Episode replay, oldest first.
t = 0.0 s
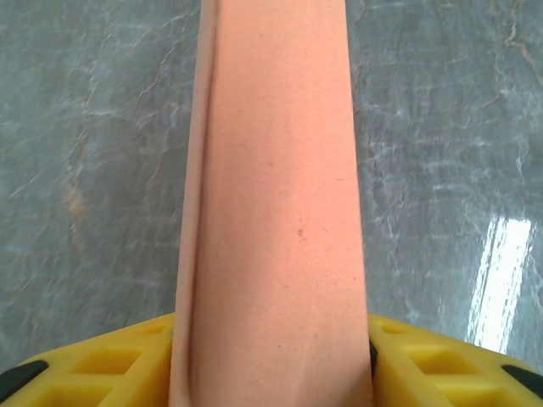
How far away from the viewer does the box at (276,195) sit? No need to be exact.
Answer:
7 centimeters.
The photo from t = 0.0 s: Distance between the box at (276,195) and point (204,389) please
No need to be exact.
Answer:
4 centimeters.
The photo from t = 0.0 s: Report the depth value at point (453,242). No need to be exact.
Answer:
17 centimeters.
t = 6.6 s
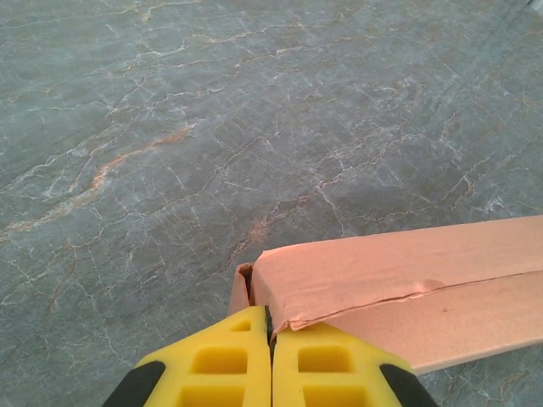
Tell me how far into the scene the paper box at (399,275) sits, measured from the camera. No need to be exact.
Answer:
10 centimeters.
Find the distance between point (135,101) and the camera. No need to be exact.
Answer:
27 centimeters.
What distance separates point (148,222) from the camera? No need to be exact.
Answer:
22 centimeters.
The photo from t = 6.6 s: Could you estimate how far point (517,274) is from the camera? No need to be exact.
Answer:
11 centimeters.
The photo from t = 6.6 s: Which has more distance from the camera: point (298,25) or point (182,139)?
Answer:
Point (298,25).
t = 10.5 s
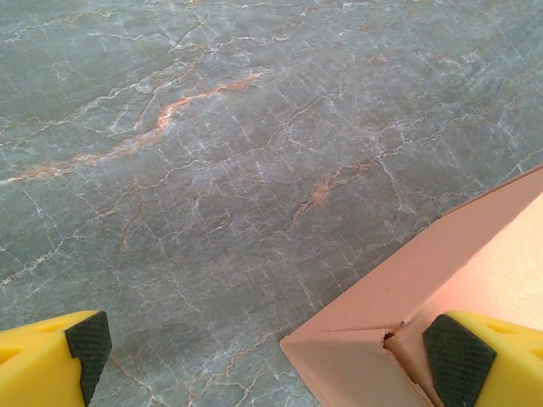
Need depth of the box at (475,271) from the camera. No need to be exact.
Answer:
12 centimeters.
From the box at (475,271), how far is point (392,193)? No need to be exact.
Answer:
12 centimeters.
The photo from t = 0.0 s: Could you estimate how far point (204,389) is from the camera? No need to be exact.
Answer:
6 centimeters.
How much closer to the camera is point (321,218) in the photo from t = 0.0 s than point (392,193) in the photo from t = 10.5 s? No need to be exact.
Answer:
17 centimeters.
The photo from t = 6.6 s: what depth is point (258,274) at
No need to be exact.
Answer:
10 centimeters.
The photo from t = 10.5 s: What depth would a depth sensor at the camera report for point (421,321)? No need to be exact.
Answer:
11 centimeters.
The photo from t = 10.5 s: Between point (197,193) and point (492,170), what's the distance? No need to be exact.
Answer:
24 centimeters.
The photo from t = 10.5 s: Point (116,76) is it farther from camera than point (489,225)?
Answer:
Yes.
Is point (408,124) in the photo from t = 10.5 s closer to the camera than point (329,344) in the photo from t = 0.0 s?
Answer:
No.
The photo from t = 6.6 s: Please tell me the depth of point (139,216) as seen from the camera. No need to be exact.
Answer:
22 centimeters.
